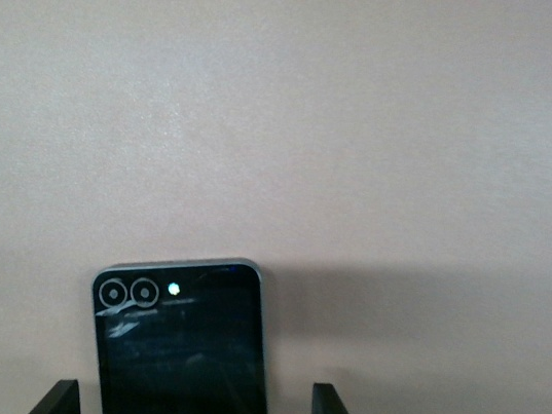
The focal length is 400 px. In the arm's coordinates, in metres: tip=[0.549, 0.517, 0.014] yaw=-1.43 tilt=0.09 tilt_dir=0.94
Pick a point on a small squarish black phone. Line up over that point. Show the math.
Small squarish black phone: pixel (180, 354)
Where the gripper would land: (201, 386)
Gap right in the picture: about -0.008 m
Gap up in the picture: about 0.013 m
Picture right, in the arm's axes = (cos(yaw), sin(yaw)) = (cos(-1.43), sin(-1.43)) = (0.140, -0.990)
Picture up, in the arm's axes = (-sin(yaw), cos(yaw)) = (0.990, 0.140)
Move = gap right * picture right + gap up * picture up = -0.008 * (0.140, -0.990) + 0.013 * (0.990, 0.140) = (0.012, 0.010) m
Target = tip + move = (0.549, 0.517) + (0.012, 0.010) = (0.561, 0.527) m
Distance to move = sqrt(0.012^2 + 0.010^2) = 0.016 m
Lined up before the move (within 0.02 m)? 0.016 < 0.02, so yes
